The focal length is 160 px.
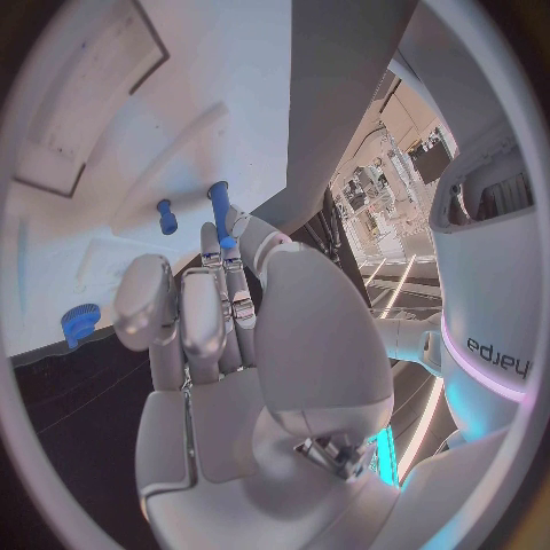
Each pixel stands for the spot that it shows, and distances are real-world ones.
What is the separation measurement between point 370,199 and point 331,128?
3.431 metres

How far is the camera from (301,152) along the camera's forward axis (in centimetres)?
16.6

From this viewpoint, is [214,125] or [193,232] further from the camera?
[193,232]

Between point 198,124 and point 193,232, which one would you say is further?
point 193,232

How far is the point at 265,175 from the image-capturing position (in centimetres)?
16.6

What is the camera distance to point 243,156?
11.9 centimetres

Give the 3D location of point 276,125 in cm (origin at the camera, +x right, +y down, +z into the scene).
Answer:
(0.6, -10.1, 10.8)

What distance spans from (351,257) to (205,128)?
135.0cm

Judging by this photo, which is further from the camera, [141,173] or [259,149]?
[259,149]

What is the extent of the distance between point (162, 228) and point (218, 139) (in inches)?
2.55

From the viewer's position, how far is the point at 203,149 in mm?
88

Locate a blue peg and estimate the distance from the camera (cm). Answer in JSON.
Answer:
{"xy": [220, 206], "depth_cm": 12.0}

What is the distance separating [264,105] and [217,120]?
0.035 metres

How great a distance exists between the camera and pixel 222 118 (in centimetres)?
7.7

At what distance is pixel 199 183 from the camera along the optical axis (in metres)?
0.111

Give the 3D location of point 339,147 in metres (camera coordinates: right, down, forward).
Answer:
(0.113, -0.163, 0.200)

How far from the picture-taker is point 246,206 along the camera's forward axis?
20.2cm

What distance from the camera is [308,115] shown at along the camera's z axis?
11.4 centimetres
